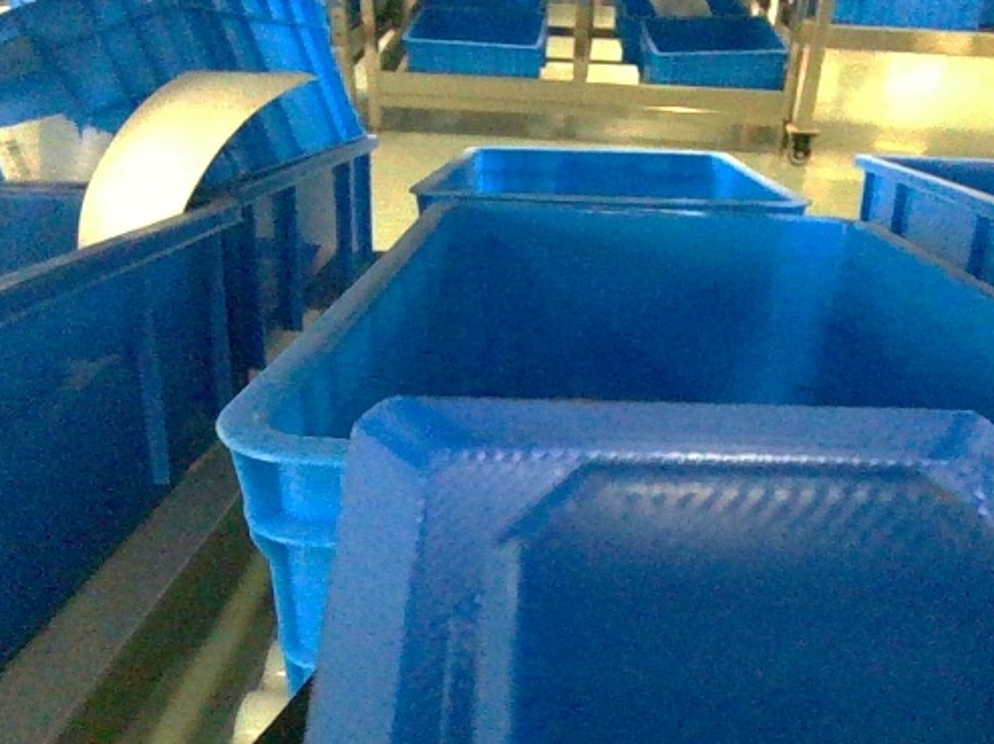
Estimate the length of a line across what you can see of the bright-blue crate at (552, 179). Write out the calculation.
True size ≈ 31.9 cm
Opposite edges: (427, 178), (773, 182)
Apparent size = √((773 - 427)² + (182 - 178)²) = 346 px
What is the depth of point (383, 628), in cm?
7.6
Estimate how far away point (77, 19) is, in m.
0.57
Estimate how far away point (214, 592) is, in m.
0.42
